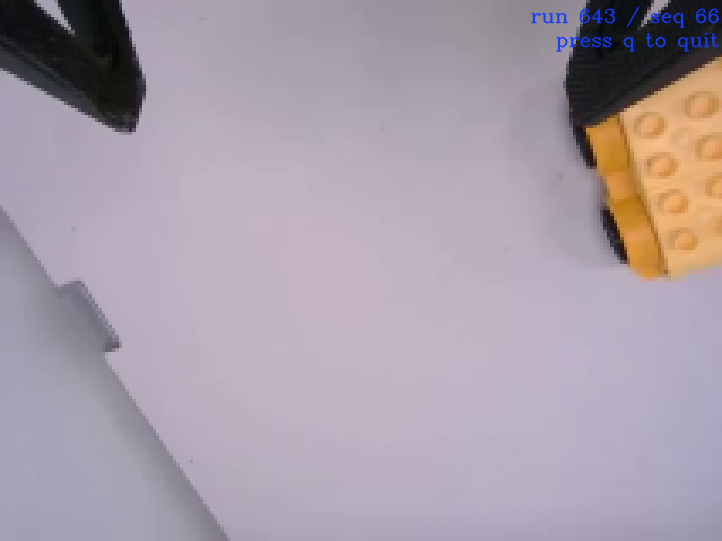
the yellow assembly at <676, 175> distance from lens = 6.5 in
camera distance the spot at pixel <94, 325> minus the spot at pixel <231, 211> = 3.5 in
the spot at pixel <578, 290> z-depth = 9.2 in
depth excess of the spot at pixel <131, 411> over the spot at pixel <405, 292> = 5.8 in
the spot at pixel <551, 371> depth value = 10.1 in
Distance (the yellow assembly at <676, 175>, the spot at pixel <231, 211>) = 9.0 in
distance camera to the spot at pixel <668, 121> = 6.2 in
